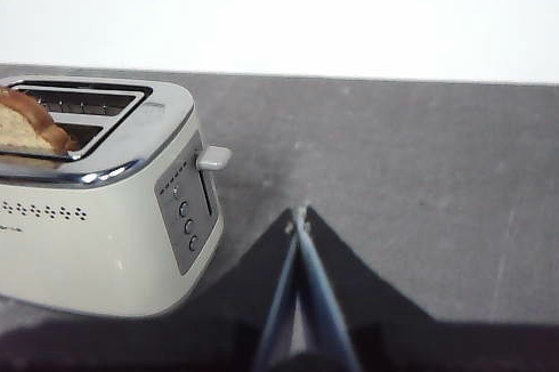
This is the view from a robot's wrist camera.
Measure the gap from the fingertips to the knob at (212, 155). Measure in cm. Reply in plain English.
Answer:
From the fingertips, the distance to the knob at (212, 155) comes to 34.6 centimeters.
Left of the end effector or right of it, where's the slice at (0, 120)? Reply in plain English.
Answer:
To reach the slice at (0, 120), the hand has to go left.
Is the slice at (0, 120) beyond where the jaws end up after a 46 centimeters advance along their pointing direction? (yes/no)
Answer:
No
